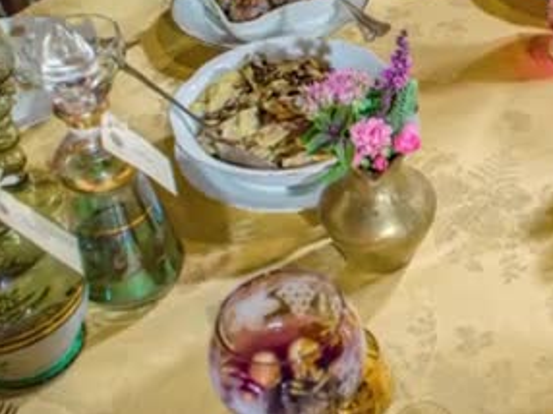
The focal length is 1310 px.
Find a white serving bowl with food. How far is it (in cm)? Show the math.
Pixel: (260, 111)
Edge pixels: (180, 167), (350, 43)
Span in the image = sqrt((350 - 180)**2 + (167 - 43)**2) = 210 px
Actual span ~ 18.2 cm
Depth = focal length * actual span / span in the image = 1310 * 18.2 / 210 = 113.5 cm
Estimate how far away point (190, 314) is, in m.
1.01
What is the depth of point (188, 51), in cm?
128.2
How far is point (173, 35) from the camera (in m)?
1.30
